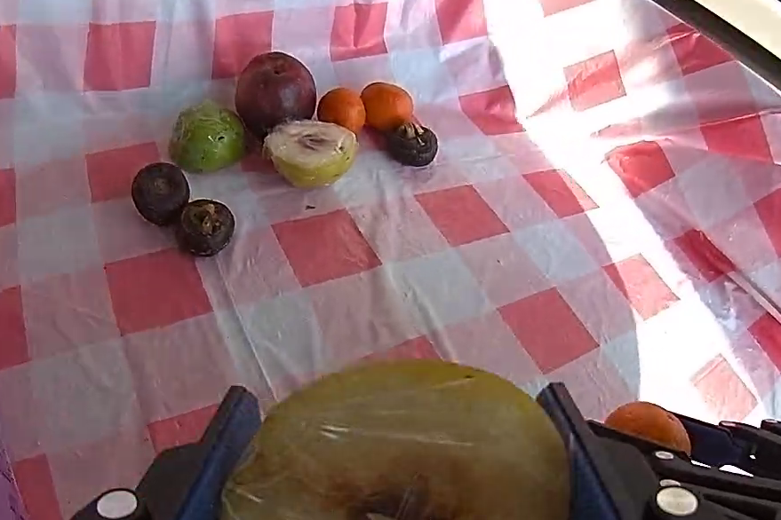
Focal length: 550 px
Question: Please report the distance between the lens and the dark fruit at (162, 187).
Answer: approx. 32.4 centimetres

Question: Give me the width of the large dark red apple at (275, 91), please.
Answer: approx. 6.2 centimetres

Question: Depth of the large dark red apple at (275, 91) from the viewer?
Answer: approx. 38.2 centimetres

